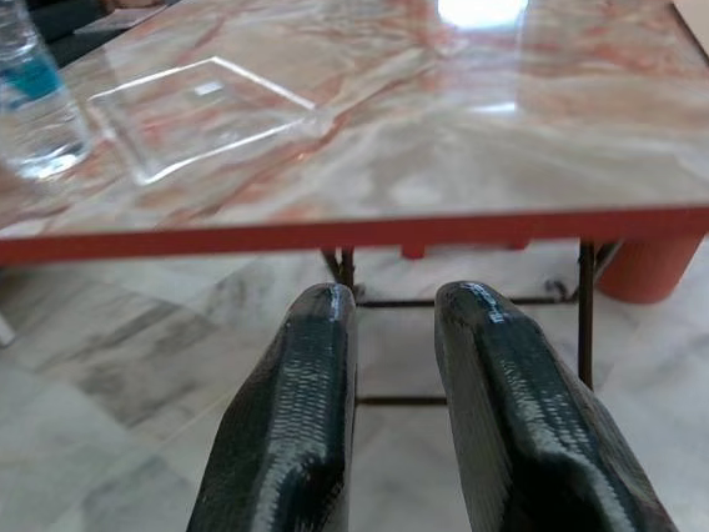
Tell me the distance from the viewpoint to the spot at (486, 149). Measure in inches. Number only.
11.2
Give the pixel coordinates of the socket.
No socket visible
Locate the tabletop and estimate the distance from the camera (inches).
(479, 103), 13.2 inches
